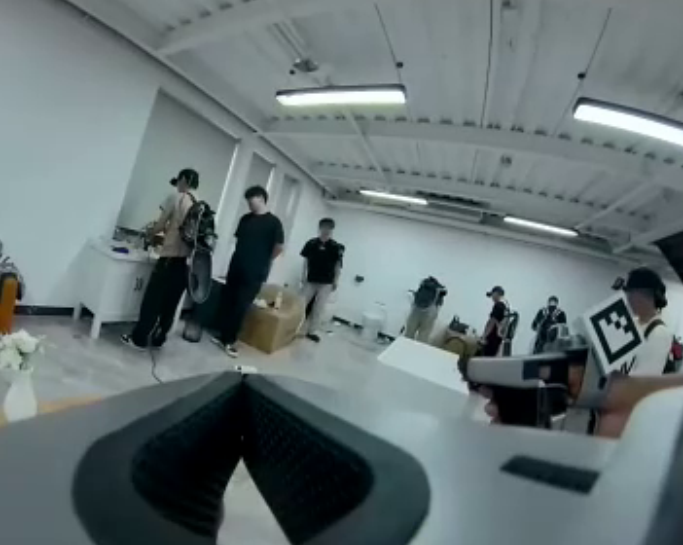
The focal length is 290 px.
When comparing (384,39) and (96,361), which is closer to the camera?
(96,361)

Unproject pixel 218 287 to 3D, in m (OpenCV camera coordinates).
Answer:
(-1.355, 0.189, 3.114)

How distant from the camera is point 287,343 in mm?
3776

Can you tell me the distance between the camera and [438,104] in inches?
105.97

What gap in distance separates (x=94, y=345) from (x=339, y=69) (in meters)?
3.244

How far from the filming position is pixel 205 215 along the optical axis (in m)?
2.179

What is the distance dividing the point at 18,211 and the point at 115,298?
1105mm

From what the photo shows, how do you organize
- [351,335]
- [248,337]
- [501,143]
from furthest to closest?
[351,335] → [248,337] → [501,143]

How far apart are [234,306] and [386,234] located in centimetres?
386.5

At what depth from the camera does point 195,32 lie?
5.522 ft

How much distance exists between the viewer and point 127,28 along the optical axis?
1520 mm

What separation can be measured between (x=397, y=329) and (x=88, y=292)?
5.191m

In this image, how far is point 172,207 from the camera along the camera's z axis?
2.106 meters

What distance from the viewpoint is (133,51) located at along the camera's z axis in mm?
1774

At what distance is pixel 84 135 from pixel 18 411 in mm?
2321

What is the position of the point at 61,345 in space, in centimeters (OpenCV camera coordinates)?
(-200.1, 64.2, 152.2)

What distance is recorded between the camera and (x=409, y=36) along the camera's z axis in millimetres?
1825

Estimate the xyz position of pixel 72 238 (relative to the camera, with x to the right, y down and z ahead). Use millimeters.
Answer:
(-2274, -239, 1817)

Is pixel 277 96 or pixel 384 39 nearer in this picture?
pixel 384 39

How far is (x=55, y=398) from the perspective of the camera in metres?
1.087

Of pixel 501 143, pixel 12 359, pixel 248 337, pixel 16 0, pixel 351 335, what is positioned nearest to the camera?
pixel 12 359

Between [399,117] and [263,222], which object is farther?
[399,117]

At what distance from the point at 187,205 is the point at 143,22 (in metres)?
1.799
